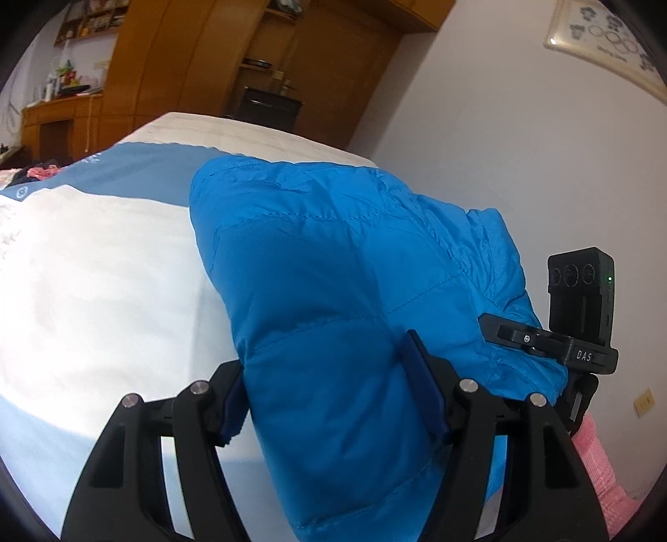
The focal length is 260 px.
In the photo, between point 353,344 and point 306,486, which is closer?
point 306,486

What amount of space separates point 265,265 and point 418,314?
0.299 feet

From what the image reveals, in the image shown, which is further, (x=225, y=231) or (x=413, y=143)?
(x=413, y=143)

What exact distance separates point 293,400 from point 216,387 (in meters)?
0.028

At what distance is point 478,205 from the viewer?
117.1 cm

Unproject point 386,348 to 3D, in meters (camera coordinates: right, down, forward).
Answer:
(0.024, 0.035, 0.108)

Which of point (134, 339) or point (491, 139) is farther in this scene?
point (491, 139)

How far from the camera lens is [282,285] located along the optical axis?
113 mm

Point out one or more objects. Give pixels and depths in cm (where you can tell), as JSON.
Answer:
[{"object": "white wall", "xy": [521, 146], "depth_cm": 89.4}, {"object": "bright blue quilted jacket", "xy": [334, 292], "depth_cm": 11.9}, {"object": "bed", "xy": [104, 271]}]

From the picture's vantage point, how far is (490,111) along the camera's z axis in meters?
1.043

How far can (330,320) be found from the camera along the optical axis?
10.7 centimetres

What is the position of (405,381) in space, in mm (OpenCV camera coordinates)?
(31, 47, 97)

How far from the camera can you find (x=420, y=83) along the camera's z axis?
160.5cm

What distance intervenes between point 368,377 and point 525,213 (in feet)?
4.106

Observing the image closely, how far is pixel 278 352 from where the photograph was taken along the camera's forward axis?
0.093 meters

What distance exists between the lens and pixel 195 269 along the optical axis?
0.860ft

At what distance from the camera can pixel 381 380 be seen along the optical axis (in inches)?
3.71

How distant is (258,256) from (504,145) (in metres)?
1.449
